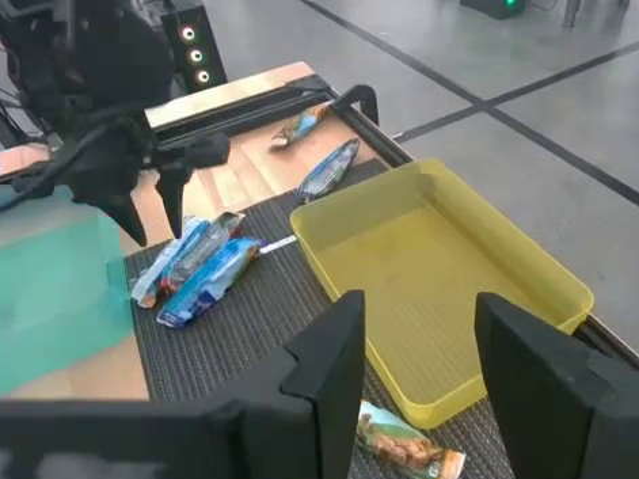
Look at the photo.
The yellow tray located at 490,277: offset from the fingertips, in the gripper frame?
4.2 inches to the right, 5.6 inches down and 12.8 inches forward
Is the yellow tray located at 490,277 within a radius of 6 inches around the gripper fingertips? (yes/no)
no
